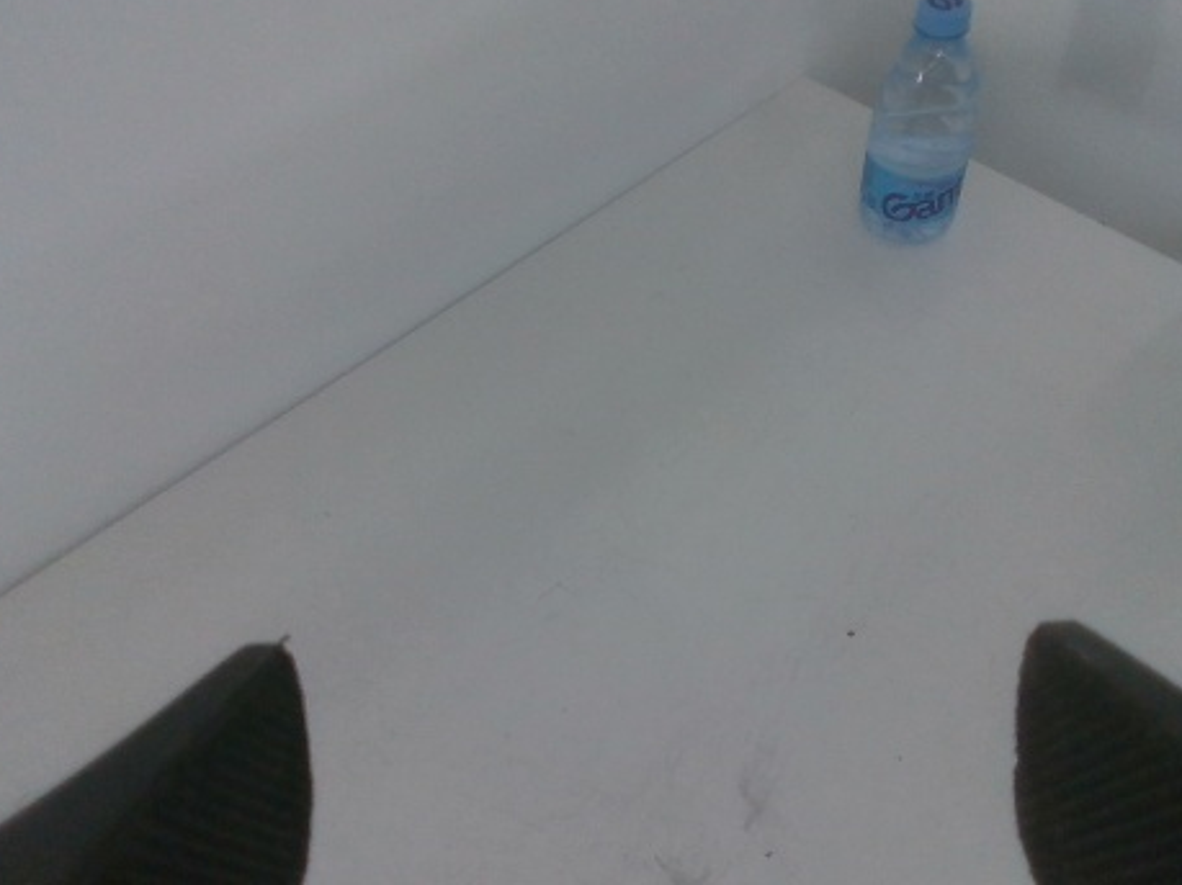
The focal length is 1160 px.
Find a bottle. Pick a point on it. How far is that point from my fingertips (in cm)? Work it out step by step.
Where the fingertips would meet: pixel (670, 708), depth ≈ 11.9 cm
Bottle: pixel (920, 137), depth ≈ 71.1 cm
Forward = object depth − fingertip depth = 71.1 − 11.9 = 59.2 cm
Right of the fingertips ≈ 17.1 cm
Down from the fingertips ≈ -20.6 cm
Total distance = √(forward² + right² + down²) = √(59.2² + 17.1² + (-20.6)²) = 65.0 cm
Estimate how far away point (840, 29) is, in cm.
91.1
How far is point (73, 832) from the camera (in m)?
0.081
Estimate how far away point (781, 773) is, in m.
0.559
